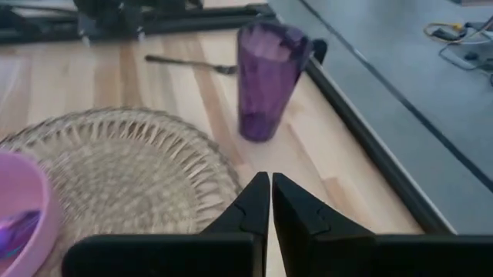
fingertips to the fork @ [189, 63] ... 437 millimeters.
